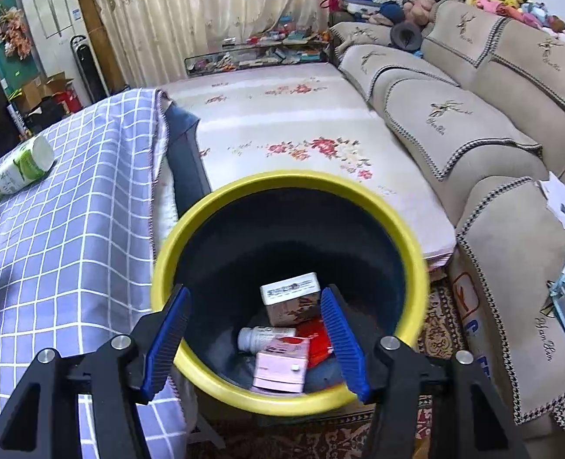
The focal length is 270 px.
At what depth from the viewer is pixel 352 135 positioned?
3.869ft

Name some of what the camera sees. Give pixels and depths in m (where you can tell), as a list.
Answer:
- beige sofa (476, 121): 0.711 m
- purple checked tablecloth (53, 244): 0.176 m
- floral mat (292, 126): 1.260 m
- white bottle (262, 337)
- bin (410, 244): 0.212 m
- green-and-white bottle (24, 167)

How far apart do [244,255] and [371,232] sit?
0.507 feet

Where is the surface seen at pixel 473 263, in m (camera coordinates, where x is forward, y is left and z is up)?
(0.629, -0.557, -0.099)

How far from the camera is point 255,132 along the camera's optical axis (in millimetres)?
1242

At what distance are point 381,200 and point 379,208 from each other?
0.010 metres

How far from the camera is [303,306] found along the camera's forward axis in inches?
13.96

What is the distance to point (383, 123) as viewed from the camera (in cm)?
124.5

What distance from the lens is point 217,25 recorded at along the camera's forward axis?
198.2 cm

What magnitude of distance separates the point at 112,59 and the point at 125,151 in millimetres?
2637

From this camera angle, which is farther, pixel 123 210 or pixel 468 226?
pixel 468 226

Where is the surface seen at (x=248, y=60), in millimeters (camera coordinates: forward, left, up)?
(1984, 267, 1465)

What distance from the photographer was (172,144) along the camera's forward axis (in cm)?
44.9

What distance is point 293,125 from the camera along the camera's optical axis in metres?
1.267

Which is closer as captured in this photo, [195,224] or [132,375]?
[132,375]

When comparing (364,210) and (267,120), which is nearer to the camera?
(364,210)

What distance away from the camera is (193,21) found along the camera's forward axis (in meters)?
1.886

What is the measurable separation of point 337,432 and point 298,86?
1847 millimetres
